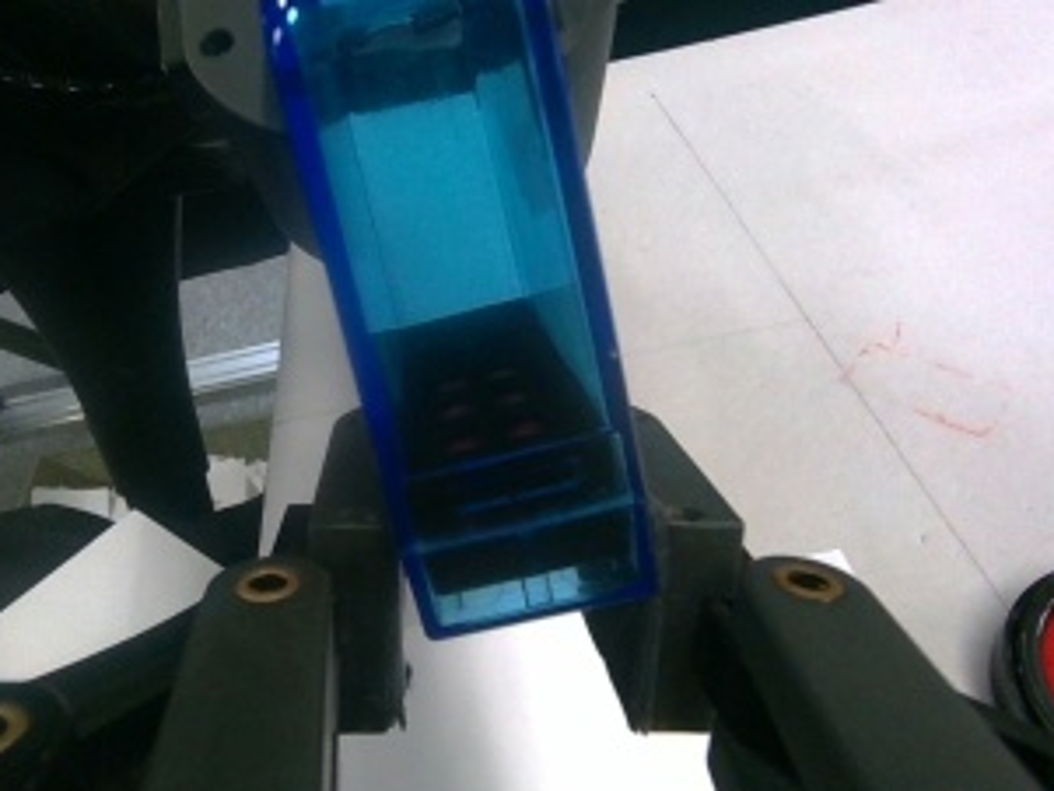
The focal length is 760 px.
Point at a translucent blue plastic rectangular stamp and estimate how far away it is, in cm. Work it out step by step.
Pixel: (421, 78)
Edges: (345, 320), (599, 269)
Size in pixels = √((599 − 345)² + (320 − 269)²) = 259 px
Physical size ≈ 2.5 cm
Depth = focal length × physical size ÷ size in pixels = 760 × 2.5 ÷ 259 = 7.3 cm
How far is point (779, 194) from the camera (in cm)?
32.1
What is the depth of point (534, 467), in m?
0.078
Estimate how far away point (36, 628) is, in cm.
25.7
